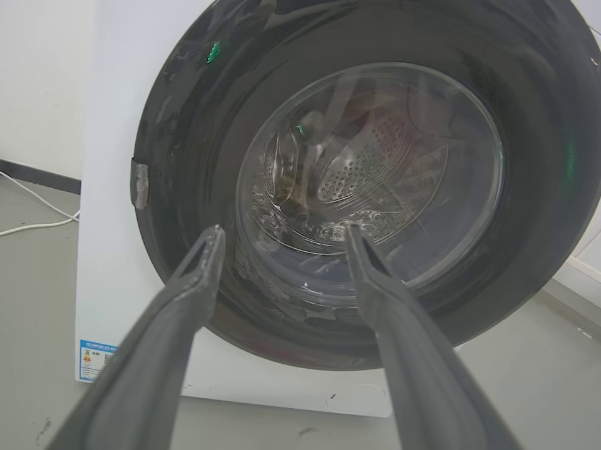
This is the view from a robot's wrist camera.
So how far away from us is the point at <61, 52> in this picture?
[A] 17.4 centimetres
[B] 73.0 centimetres
[C] 8.5 centimetres
[D] 35.6 centimetres
[B] 73.0 centimetres
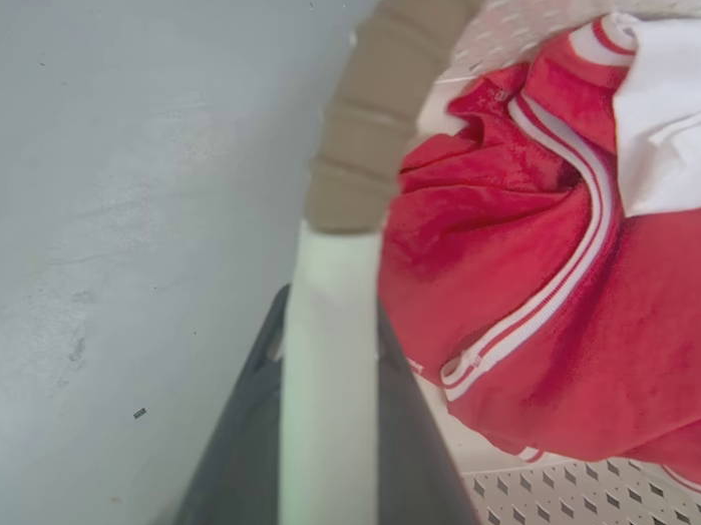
So how far away from us is the point at <236, 123> in this picture?
[A] 32.9 centimetres
[B] 56.4 centimetres
[A] 32.9 centimetres
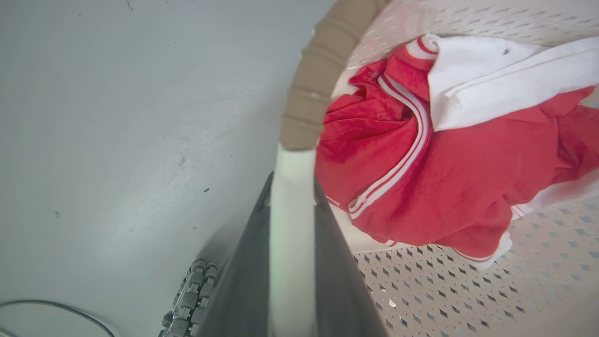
So how far away from us is the point at <501, 47> in this picture?
[A] 55.7 centimetres
[B] 29.5 centimetres
[C] 8.3 centimetres
[D] 15.6 centimetres
[D] 15.6 centimetres
